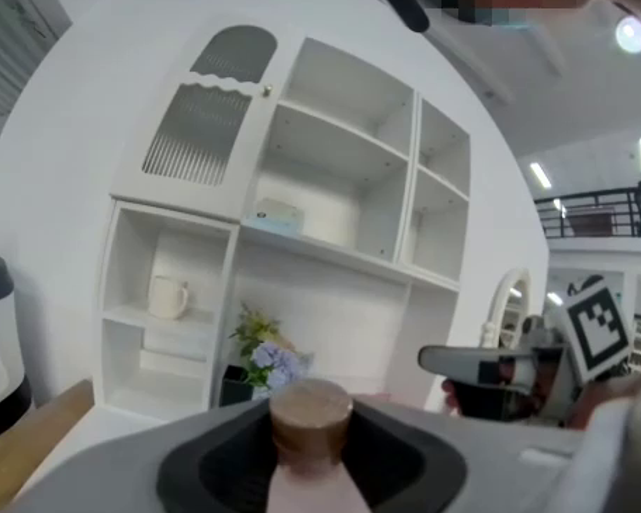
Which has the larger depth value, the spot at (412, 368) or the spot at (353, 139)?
spot at (412, 368)
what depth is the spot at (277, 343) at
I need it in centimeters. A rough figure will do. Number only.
58
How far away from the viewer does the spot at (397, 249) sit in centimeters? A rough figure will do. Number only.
56
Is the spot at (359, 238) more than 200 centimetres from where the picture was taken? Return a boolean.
false
